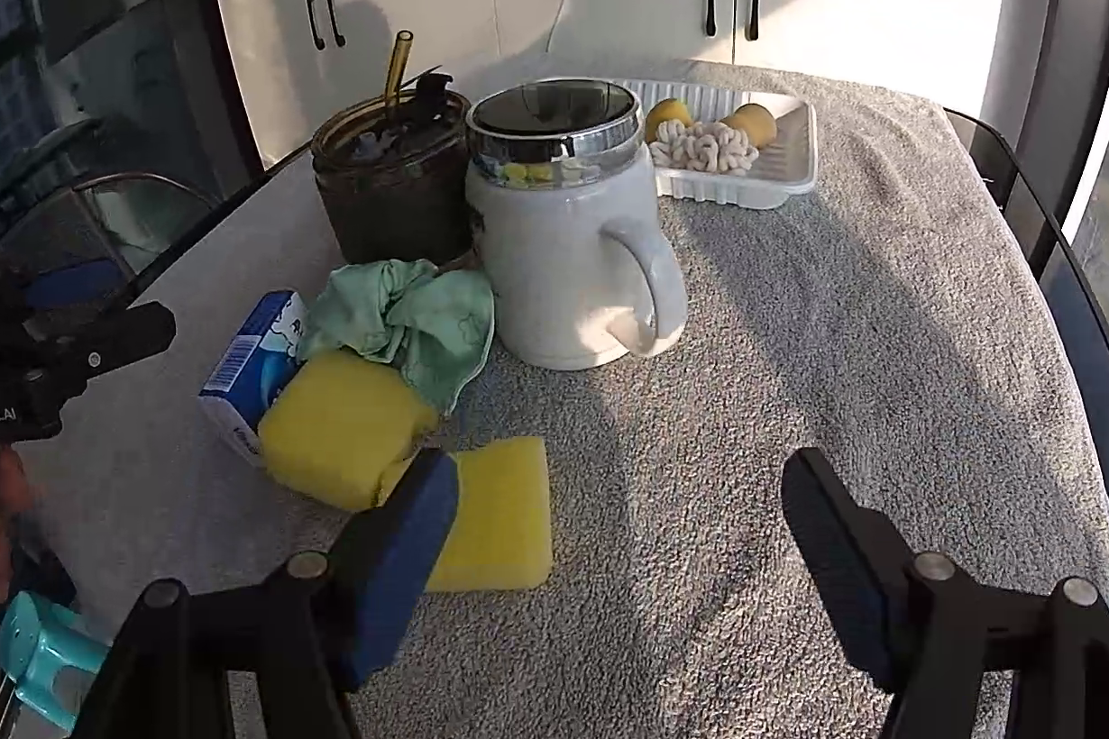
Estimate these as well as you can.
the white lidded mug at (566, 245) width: 3.2 inches
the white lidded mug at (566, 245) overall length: 5.5 inches
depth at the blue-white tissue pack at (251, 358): 8.1 inches
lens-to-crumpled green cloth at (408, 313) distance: 8.8 inches
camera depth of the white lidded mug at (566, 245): 8.7 inches
